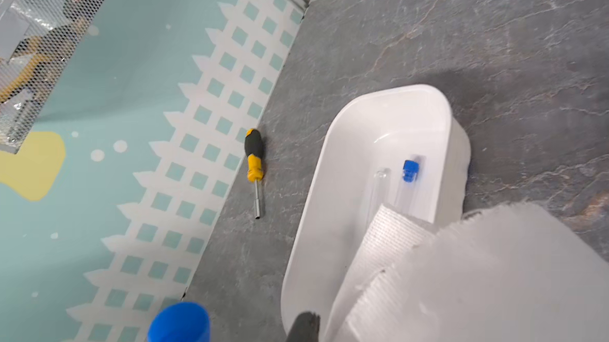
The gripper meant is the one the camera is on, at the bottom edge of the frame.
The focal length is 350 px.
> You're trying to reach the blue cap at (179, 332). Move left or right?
left
